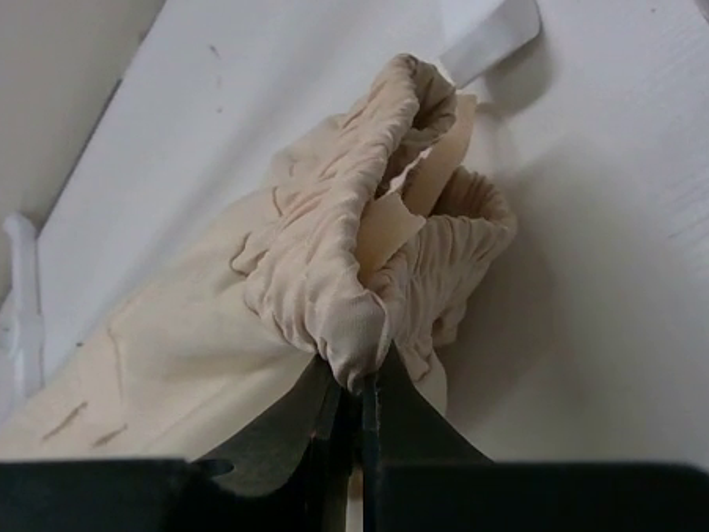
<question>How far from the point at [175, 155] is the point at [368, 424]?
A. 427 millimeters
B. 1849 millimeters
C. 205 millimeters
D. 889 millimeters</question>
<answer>A</answer>
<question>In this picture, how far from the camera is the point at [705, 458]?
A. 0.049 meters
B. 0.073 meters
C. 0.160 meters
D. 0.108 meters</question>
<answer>C</answer>
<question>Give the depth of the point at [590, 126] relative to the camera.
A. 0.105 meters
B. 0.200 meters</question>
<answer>B</answer>
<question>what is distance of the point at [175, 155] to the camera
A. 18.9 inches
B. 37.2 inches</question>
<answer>A</answer>
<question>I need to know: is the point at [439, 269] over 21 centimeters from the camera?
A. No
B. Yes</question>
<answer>A</answer>
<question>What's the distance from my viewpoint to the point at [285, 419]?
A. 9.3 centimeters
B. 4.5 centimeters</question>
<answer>A</answer>
